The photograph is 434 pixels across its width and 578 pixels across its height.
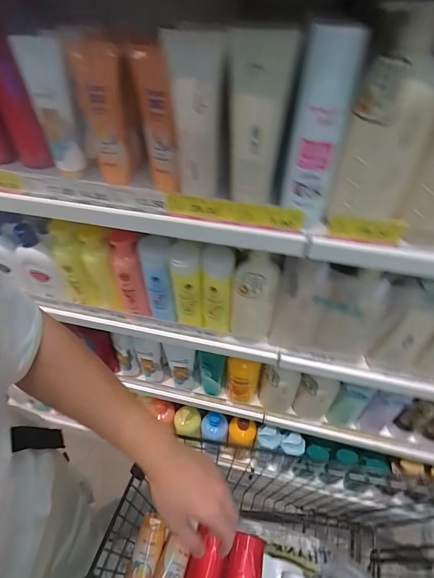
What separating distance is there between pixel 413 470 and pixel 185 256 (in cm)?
89.2

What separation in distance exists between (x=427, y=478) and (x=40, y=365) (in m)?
1.03

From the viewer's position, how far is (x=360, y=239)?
0.44 metres

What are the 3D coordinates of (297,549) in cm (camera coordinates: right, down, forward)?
(18.0, 58.1, 72.0)

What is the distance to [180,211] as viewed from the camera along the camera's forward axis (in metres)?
0.48

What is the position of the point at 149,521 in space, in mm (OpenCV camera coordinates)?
(-131, 449, 625)

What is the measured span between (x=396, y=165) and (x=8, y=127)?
0.60 m

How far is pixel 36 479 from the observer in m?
0.45

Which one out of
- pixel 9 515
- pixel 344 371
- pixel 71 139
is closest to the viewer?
pixel 9 515

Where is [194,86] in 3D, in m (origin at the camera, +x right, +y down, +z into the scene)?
(-0.026, -0.236, 0.377)

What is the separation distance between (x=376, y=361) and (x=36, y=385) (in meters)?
0.58

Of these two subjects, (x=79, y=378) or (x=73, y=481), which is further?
(x=73, y=481)

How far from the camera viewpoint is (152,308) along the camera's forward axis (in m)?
0.68

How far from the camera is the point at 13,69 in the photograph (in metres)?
0.47

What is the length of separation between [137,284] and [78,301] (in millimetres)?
169

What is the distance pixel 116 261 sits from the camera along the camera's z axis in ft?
2.04

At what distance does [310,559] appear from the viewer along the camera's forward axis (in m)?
0.71

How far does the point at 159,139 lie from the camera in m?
0.47

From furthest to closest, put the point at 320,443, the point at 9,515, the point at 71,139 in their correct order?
the point at 320,443, the point at 71,139, the point at 9,515

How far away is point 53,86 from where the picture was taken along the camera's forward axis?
45.8 centimetres

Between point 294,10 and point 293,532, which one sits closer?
point 294,10

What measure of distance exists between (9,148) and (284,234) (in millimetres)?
509

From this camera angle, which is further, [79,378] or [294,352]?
[294,352]
